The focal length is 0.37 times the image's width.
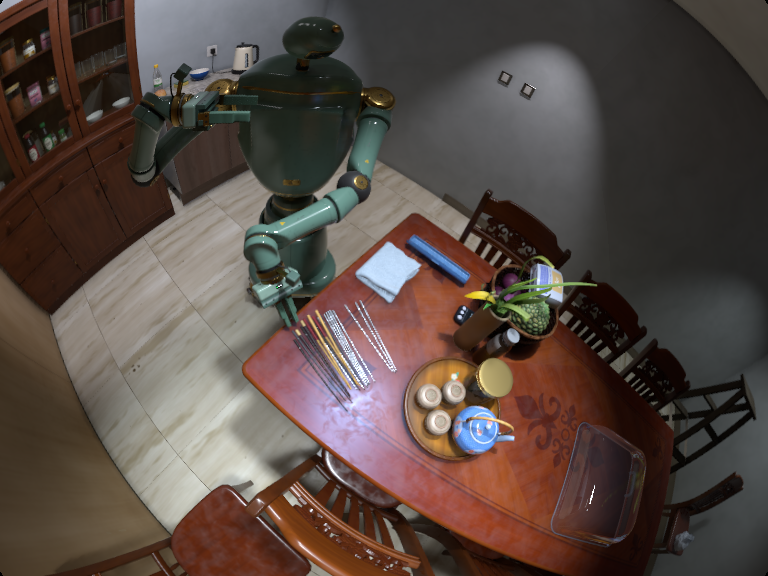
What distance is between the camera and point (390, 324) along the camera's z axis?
0.80 metres

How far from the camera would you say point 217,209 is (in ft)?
5.99

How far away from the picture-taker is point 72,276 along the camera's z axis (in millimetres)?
1065

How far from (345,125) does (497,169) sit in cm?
164.8

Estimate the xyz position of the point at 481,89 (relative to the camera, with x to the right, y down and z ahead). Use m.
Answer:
(0.710, -1.445, 1.666)

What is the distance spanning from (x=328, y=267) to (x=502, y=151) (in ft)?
5.16

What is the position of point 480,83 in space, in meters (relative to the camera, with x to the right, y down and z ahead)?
(0.699, -1.482, 1.638)

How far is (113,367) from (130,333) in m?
0.23

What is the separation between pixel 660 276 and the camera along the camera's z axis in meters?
1.56

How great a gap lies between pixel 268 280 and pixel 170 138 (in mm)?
510

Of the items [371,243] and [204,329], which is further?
[371,243]

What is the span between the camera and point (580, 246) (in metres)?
1.94

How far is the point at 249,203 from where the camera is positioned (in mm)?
1930

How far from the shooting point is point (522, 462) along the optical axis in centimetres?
64.8

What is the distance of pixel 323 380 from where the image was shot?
663 mm

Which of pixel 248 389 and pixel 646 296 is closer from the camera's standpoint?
pixel 248 389

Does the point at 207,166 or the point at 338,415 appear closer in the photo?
the point at 338,415

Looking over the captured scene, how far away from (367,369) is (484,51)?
2.14 m

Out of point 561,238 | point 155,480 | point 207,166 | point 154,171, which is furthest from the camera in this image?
point 561,238

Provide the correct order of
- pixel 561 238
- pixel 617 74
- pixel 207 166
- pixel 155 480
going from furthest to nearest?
1. pixel 561 238
2. pixel 207 166
3. pixel 617 74
4. pixel 155 480

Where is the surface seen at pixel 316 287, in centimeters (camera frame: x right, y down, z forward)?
(-33.7, -0.2, 141.0)

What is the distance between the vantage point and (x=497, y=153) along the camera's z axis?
1931 millimetres

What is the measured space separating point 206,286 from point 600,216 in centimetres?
274.9
